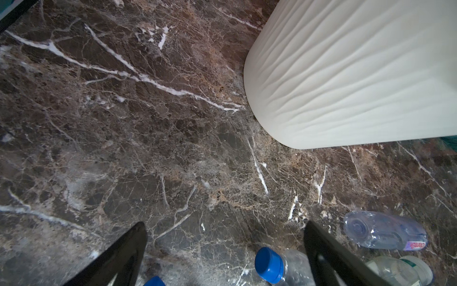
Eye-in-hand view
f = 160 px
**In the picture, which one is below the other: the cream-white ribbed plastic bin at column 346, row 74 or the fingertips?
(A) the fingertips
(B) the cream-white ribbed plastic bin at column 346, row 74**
(A)

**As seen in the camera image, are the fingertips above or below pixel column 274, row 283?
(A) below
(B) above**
(B)

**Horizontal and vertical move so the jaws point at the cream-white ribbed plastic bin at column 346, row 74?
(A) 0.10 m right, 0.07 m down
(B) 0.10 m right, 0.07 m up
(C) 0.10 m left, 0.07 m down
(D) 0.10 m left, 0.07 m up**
(B)

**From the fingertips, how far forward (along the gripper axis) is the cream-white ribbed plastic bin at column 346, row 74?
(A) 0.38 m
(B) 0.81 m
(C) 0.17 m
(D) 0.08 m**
(D)

